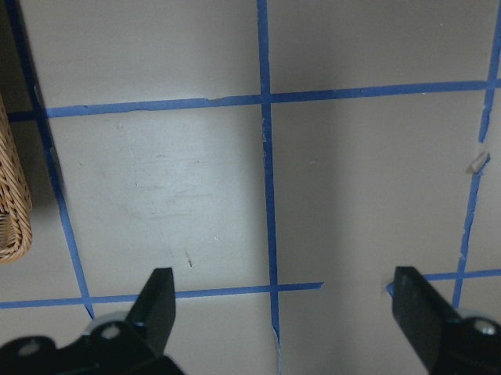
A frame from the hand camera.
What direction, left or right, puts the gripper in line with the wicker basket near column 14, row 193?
left
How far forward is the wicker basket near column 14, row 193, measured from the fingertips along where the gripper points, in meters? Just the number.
0.177
